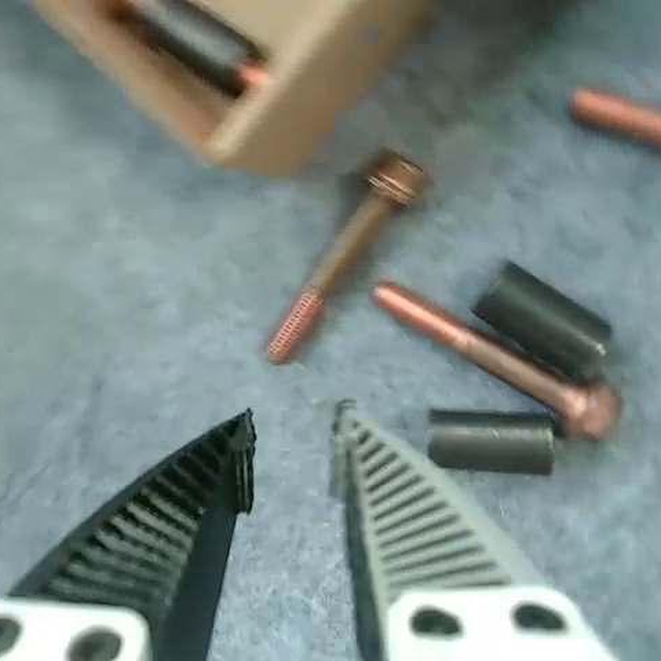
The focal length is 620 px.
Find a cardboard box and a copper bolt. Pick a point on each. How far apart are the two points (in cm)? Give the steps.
Cardboard box: pixel (328, 47), depth ≈ 14.8 cm
Copper bolt: pixel (588, 409), depth ≈ 16.9 cm
Offset in the image plane ≈ 11.4 cm
Depth offset = 16.9 - 14.8 = 2.1 cm
Total distance = sqrt(offset in the image plane^2 + depth offset^2) = sqrt(11.4^2 + 2.1^2) = 11.6 cm
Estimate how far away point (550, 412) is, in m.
0.181
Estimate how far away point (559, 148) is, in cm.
17.4
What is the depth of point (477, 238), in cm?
18.4
